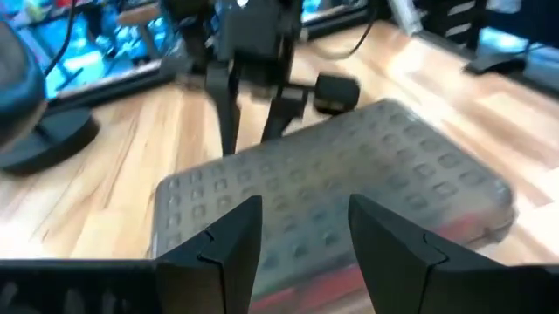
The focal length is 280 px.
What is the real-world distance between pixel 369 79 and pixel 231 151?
244mm

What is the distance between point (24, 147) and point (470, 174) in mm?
586

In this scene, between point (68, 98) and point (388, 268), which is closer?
point (388, 268)

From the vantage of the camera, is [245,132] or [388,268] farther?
[245,132]

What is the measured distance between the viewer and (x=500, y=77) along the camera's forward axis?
0.335m

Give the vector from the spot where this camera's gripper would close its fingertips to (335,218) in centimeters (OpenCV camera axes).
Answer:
(2.1, 1.4, 5.2)

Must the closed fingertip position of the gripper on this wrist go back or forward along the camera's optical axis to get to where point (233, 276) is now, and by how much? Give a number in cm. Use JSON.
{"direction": "back", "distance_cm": 4.3}

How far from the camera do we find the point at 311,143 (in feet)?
0.716

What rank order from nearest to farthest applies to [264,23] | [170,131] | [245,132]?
[264,23] → [245,132] → [170,131]

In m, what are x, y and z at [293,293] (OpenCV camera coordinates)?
(0.006, 0.066, 0.139)

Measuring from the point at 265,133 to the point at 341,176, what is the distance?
105mm

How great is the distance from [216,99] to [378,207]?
0.203 metres

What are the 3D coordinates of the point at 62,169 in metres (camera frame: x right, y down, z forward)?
(-0.321, 0.014, 0.411)

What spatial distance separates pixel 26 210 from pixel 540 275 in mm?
473

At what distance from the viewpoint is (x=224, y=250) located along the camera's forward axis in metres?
0.064

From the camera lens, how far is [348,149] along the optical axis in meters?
0.202

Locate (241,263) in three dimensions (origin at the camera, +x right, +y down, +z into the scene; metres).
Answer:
(-0.010, 0.027, 0.073)

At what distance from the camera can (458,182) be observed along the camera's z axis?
0.154 metres

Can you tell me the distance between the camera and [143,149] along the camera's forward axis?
0.400m

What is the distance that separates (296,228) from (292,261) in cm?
2.1

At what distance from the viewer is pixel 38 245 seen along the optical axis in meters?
0.294

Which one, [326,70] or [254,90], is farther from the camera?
[326,70]

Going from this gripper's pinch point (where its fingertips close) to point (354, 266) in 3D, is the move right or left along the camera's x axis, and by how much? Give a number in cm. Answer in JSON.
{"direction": "right", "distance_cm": 2.6}

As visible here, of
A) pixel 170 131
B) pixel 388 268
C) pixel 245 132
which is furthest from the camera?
pixel 170 131

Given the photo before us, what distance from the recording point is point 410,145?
7.43 inches

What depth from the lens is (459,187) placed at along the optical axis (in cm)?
15.2

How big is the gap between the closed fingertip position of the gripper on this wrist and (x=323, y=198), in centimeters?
6.6
